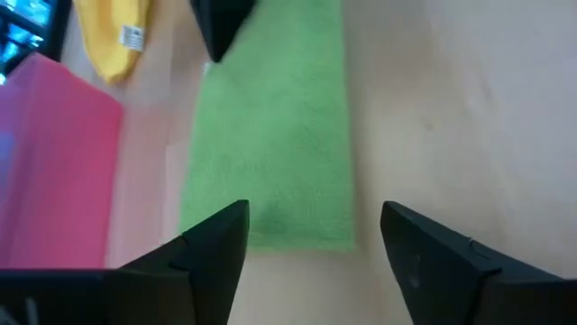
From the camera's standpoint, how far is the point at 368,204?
0.423 ft

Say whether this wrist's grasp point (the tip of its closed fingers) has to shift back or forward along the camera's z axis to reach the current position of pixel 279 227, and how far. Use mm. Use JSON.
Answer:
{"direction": "forward", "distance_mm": 34}

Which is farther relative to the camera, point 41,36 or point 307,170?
point 41,36

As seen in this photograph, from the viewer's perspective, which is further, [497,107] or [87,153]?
[87,153]

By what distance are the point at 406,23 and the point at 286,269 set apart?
13.4cm

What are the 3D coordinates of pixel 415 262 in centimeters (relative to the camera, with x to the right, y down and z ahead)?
(3.5, 2.7, 8.1)

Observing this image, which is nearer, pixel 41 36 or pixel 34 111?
pixel 34 111

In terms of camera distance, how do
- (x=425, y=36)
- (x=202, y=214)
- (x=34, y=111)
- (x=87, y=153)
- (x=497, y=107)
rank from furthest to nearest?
(x=87, y=153) > (x=34, y=111) > (x=202, y=214) > (x=425, y=36) > (x=497, y=107)

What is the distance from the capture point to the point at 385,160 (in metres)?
0.130

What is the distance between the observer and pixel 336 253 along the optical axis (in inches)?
5.14

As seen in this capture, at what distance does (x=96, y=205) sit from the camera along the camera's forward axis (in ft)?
0.729

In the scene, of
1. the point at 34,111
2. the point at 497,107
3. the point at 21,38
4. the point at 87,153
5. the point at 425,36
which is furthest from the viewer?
the point at 21,38

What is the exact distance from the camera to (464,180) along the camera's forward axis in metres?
0.112

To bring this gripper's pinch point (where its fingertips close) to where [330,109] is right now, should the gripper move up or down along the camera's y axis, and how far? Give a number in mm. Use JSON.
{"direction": "up", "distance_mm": 47}

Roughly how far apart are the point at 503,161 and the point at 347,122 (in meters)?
0.066

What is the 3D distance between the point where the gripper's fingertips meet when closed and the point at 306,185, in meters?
0.034

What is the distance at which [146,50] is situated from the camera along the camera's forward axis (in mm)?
281

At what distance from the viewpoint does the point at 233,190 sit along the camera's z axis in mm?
162

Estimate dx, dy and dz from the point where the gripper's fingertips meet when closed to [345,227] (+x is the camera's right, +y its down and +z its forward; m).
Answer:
(0.014, 0.009, 0.021)

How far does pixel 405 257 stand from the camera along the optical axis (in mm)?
87

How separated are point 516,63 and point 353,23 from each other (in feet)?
0.263

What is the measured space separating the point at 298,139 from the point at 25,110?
20.1 cm

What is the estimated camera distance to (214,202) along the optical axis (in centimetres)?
16.6

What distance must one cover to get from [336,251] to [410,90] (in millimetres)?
80

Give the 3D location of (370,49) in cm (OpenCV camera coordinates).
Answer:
(4.1, -6.0, 14.9)

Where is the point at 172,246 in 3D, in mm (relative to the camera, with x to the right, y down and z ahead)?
(-28, 19, 69)

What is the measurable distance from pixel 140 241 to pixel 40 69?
15.3 cm
